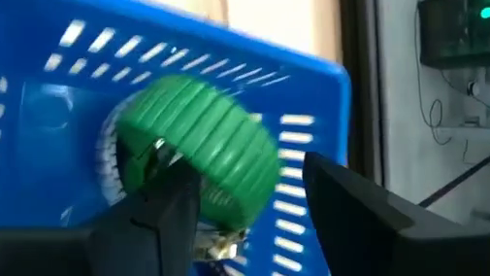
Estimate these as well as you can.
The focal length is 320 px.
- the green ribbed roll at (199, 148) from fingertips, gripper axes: Left 1.6 centimeters, up 2.3 centimeters, back 3.2 centimeters.
